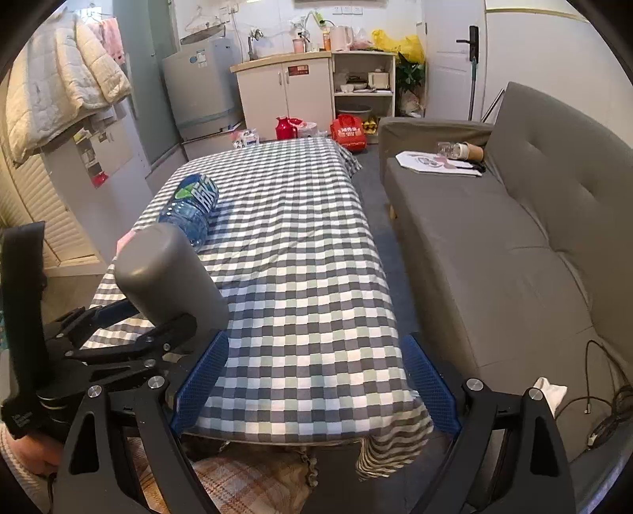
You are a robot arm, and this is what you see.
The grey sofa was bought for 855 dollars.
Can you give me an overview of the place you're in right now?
I'm in a lived-in room with a long table under a black and white checked cloth, and a grey sofa along the right side. At the far end there are low cabinets with kitchen items on and around them, next to a white door. A pale puffy jacket hangs at the upper left, and my gripper is in the foreground.
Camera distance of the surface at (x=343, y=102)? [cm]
168.2
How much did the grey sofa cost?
855 dollars
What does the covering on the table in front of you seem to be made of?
It seems to be made of woven fabric.
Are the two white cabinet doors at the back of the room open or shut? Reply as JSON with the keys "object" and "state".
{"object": "white cabinet doors", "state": "shut"}
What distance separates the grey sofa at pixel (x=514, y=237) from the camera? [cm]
53.7
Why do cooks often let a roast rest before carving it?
Resting helps the meat hold on to its juices, so less liquid runs out when it is cut.
